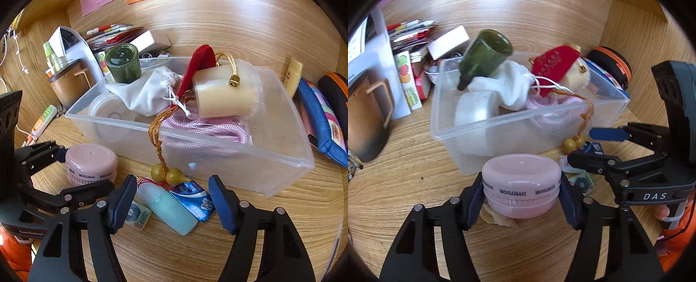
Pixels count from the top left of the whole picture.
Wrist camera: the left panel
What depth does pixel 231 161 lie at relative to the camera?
3.44 inches

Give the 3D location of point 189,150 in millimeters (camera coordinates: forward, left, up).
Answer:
(97, -12, -5)

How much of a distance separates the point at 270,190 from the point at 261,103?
0.287ft

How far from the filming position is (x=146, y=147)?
0.118 metres

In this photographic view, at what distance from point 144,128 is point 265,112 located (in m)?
0.182

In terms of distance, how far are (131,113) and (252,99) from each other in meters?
0.150

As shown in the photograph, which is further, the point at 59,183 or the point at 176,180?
the point at 59,183

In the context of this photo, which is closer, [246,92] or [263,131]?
[246,92]

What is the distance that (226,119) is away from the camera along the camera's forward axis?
0.143 meters

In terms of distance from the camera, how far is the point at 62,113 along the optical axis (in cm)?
27.8

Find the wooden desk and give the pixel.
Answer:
(304, 211)

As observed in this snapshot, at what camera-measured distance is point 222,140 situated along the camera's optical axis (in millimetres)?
78

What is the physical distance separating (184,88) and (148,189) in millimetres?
105

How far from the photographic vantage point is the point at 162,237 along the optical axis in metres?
0.107

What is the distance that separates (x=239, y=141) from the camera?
0.138 meters

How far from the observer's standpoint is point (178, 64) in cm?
18.8

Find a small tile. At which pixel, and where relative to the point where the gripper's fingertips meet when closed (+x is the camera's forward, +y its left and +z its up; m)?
(139, 214), offset (-0.017, 0.032, -0.031)

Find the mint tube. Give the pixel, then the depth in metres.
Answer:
(174, 206), 0.116 metres

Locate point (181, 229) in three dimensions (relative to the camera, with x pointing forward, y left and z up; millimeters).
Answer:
(103, -9, -77)
